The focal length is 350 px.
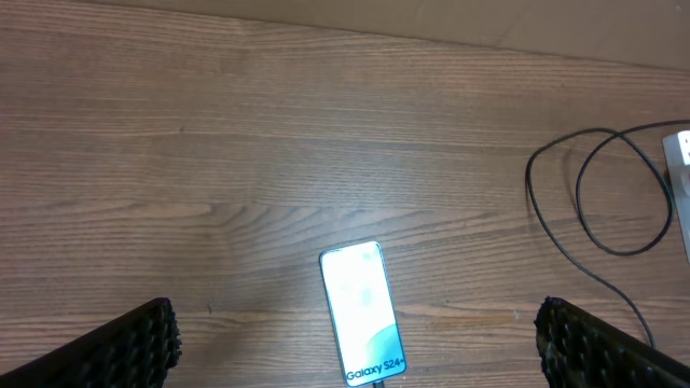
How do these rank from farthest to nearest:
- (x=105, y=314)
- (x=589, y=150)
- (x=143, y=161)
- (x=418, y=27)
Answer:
1. (x=589, y=150)
2. (x=418, y=27)
3. (x=143, y=161)
4. (x=105, y=314)

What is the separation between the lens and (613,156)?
1.778ft

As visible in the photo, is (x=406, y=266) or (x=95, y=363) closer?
(x=95, y=363)

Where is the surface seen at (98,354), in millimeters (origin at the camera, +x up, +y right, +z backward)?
(-29, -44, -62)

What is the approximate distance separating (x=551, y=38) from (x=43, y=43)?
0.682 m

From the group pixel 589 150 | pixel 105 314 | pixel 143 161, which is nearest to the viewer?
pixel 105 314

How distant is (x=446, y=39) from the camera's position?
51.9 centimetres

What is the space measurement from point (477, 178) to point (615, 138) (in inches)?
10.17

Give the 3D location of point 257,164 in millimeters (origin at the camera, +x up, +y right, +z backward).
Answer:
(38, -111, -438)

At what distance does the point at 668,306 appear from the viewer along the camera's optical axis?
0.508 m

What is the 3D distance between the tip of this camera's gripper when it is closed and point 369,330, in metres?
0.345

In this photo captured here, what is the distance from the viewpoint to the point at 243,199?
0.426 meters

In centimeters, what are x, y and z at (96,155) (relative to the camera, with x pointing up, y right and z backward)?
(4.6, -29.1, -40.5)

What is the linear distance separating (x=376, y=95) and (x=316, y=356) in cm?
34.5

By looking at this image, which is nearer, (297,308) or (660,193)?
(297,308)

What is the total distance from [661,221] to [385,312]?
465 millimetres

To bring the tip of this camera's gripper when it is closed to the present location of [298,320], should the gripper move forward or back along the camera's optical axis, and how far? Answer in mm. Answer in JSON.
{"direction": "forward", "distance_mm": 316}

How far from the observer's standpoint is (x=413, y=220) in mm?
461

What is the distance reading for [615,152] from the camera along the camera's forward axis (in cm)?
54.4

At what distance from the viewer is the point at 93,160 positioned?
404 mm

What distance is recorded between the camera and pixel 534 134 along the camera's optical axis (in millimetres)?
522

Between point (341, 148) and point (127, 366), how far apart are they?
1.331 feet

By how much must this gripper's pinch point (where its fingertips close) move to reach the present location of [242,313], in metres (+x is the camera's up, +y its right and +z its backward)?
(-0.102, -0.118, -0.306)

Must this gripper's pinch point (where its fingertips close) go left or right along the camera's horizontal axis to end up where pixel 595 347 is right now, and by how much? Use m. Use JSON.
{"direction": "right", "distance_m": 0.054}

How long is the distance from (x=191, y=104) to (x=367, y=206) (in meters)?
0.256

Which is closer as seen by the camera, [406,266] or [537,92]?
[406,266]

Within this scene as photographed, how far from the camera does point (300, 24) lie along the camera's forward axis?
1.588ft
